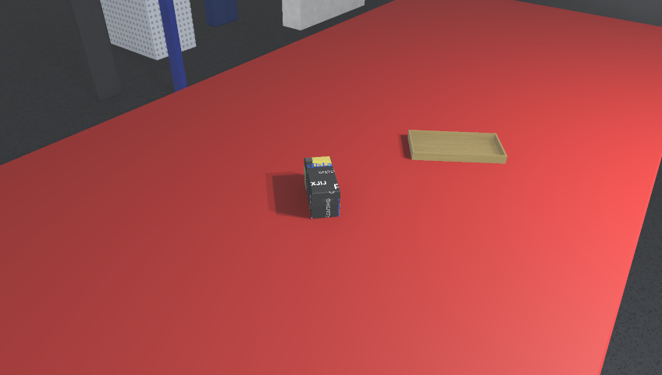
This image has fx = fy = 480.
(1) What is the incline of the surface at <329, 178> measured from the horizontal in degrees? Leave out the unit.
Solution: 0
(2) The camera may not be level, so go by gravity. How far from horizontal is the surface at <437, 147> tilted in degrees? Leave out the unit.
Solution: 0
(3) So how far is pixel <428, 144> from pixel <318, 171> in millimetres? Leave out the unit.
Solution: 172
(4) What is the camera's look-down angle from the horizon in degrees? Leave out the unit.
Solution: 36
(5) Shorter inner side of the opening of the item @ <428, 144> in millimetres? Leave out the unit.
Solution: 49
